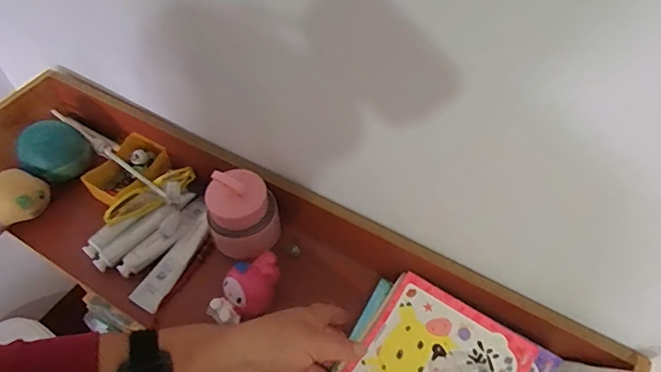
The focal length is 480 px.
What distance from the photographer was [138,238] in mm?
581

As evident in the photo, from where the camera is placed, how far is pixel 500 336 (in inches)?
17.93

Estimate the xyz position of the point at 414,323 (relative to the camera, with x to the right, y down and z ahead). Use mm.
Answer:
(84, 137, 483)

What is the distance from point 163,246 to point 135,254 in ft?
0.11

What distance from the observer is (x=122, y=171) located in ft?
2.12

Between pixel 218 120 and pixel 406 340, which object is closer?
pixel 406 340

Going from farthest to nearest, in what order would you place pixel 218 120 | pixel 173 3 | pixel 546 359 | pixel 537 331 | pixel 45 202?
pixel 218 120 > pixel 45 202 > pixel 173 3 > pixel 537 331 > pixel 546 359

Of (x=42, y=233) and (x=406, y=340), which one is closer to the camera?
(x=406, y=340)

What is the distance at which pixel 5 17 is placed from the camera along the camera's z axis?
1.707 feet

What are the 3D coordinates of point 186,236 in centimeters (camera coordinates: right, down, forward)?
(-17.4, 6.1, 58.6)

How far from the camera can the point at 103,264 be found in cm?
56.6

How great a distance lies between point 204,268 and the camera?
574mm

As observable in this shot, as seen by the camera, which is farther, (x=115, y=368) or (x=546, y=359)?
(x=546, y=359)

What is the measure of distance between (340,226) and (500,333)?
0.22m

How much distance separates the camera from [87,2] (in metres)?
0.52

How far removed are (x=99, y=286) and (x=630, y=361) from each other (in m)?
0.55

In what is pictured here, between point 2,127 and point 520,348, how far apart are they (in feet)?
2.31

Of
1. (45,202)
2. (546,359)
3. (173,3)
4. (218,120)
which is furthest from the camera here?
(218,120)

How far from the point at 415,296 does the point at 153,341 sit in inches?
9.86

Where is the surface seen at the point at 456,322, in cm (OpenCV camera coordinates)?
(12.3, 13.3, 47.2)

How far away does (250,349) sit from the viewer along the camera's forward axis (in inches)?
15.35

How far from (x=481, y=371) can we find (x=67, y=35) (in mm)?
590

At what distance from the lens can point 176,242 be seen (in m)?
0.58
